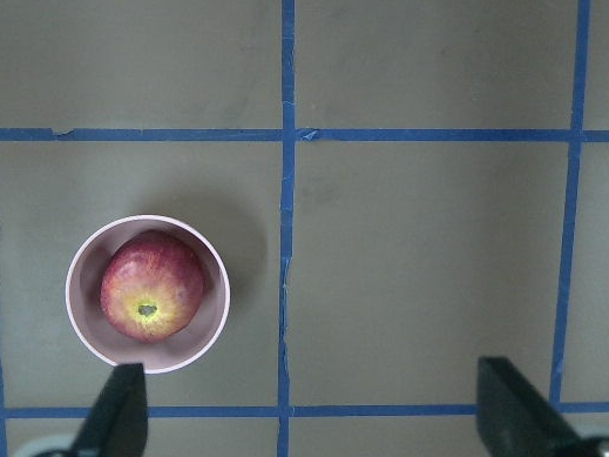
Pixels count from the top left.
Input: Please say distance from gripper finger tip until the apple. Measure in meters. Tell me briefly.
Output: The apple lies roughly 0.240 metres from the fingertips.
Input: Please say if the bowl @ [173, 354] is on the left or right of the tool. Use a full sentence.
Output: From the hand's current position, the bowl @ [173, 354] is to the left.
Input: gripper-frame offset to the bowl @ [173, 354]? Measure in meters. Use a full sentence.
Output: Go 0.087 metres to the left, 0.105 metres down and 0.249 metres forward.
